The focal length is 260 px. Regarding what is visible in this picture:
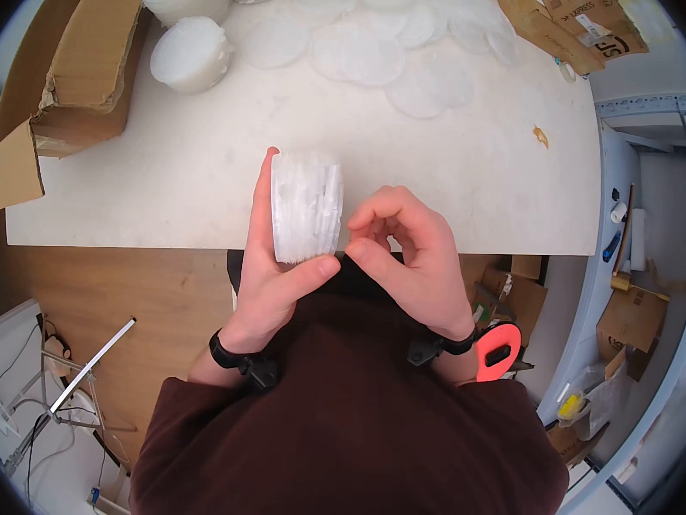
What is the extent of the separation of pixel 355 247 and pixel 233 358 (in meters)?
0.206

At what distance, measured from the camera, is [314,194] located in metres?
0.168

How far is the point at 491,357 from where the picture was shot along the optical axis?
0.762m

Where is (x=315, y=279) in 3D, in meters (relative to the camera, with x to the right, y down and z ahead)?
(-0.020, 0.016, 0.193)

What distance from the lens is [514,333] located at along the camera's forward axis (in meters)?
0.776

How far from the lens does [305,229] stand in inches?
6.86

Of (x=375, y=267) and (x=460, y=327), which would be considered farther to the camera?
(x=460, y=327)

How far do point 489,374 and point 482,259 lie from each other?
1.972 feet

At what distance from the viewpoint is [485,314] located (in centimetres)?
109.6

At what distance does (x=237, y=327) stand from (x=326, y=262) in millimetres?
123

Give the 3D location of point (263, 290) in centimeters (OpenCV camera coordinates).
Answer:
(-6.6, 2.8, 21.2)

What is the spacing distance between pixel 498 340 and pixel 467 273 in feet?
1.742

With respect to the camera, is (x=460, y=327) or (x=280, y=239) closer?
(x=280, y=239)

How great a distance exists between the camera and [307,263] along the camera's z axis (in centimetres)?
19.4

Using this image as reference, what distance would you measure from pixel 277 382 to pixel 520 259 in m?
1.131

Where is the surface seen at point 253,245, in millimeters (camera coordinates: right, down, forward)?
(-78, -10, 219)

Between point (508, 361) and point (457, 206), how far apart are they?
31.74 inches

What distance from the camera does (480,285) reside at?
1.187 m

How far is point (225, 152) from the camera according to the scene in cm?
27.2

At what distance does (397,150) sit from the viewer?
297 millimetres
